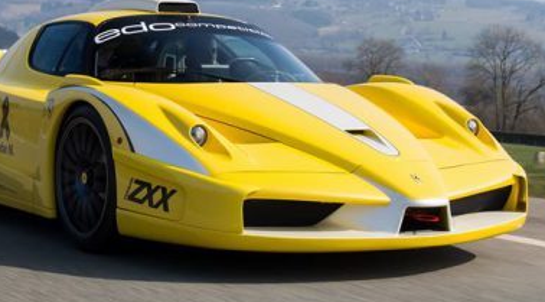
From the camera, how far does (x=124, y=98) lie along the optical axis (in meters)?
5.51

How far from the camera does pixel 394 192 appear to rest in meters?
5.04

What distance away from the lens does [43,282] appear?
490 centimetres

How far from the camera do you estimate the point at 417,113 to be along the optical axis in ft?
21.2

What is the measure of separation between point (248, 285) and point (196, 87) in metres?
1.37

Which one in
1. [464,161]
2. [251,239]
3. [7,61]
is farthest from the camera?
[7,61]

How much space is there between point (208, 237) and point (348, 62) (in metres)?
69.5

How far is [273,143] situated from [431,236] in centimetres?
86

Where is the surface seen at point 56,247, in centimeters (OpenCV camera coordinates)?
(-111, 50, 573)

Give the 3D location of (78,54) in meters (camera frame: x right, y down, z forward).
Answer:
(-1.11, -0.55, 6.35)

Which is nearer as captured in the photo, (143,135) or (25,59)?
(143,135)

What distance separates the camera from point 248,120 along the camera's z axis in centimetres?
546

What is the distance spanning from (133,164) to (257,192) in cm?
69

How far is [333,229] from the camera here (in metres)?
4.95

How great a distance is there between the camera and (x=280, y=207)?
496cm

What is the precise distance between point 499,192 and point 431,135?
631 millimetres

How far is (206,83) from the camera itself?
5.98 meters

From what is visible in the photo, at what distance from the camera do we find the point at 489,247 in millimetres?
6039

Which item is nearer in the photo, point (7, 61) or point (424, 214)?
point (424, 214)

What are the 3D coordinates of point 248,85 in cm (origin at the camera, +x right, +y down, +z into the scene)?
(-13, -34, 595)

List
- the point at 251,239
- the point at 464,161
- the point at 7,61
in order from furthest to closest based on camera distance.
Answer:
the point at 7,61, the point at 464,161, the point at 251,239

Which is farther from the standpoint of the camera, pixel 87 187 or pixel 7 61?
pixel 7 61
